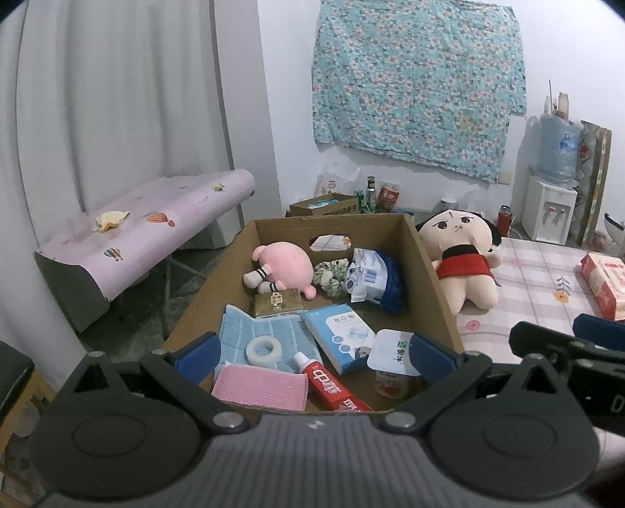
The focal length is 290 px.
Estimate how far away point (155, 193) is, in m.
1.044
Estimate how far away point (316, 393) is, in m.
0.315
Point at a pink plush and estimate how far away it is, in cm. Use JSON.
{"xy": [281, 266], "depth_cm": 48.4}
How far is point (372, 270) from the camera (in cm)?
44.6
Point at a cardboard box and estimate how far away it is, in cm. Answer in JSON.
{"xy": [430, 274], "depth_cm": 33.7}
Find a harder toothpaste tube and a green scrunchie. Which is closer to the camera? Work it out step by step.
Harder toothpaste tube: pixel (332, 391), depth: about 30.6 cm
Green scrunchie: pixel (332, 276), depth: about 49.9 cm
Depths: 30.6 < 49.9
Closer to the camera: harder toothpaste tube
